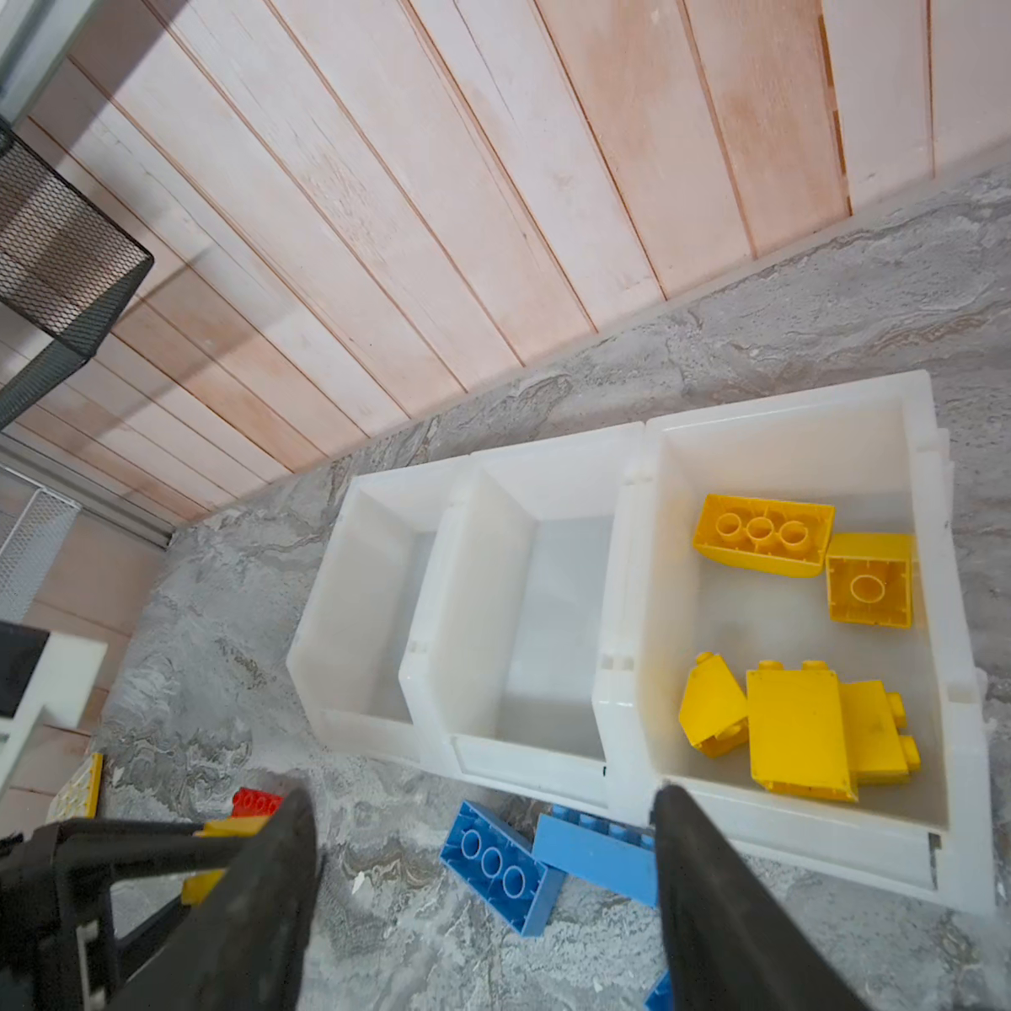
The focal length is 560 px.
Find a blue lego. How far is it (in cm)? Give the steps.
Position in the image: (484, 851)
Edge pixels: (453, 825), (550, 912)
Size in the image = sqrt((550 - 453)**2 + (912 - 825)**2) = 130 px
Real size ~ 6.8 cm
Distance = focal length * real size / size in the image = 560 * 6.8 / 130 = 29.3 cm
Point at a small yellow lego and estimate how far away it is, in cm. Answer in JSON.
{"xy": [867, 563], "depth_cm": 25.8}
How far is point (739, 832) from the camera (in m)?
0.230
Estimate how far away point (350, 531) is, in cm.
42.9
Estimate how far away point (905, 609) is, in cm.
25.0
